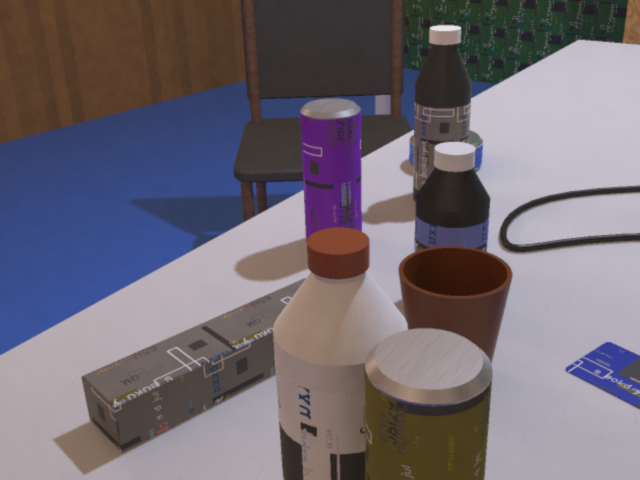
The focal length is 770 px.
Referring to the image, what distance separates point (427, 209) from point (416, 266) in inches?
2.71

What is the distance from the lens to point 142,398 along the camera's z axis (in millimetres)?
471

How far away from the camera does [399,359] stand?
32.2cm

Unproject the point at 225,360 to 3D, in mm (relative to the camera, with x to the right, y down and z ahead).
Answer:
(-62, 79, 508)

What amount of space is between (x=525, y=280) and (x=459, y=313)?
205 millimetres

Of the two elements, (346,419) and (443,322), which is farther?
(443,322)

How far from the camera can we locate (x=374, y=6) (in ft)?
6.492

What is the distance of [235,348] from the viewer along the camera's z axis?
511 millimetres

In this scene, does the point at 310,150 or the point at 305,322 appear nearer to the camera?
the point at 305,322

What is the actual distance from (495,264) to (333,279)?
0.604 feet

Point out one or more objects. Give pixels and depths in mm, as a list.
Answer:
- cup (456, 280): 534 mm
- box (185, 372): 488 mm

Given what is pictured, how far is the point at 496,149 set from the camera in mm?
960

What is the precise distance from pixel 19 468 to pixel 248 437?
0.138 meters

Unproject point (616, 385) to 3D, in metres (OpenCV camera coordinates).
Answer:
(0.199, 0.098, 0.518)

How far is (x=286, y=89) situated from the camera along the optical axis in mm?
2070

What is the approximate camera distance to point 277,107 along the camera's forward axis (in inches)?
153.46

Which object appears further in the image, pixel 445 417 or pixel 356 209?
pixel 356 209

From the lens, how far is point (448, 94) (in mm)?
749
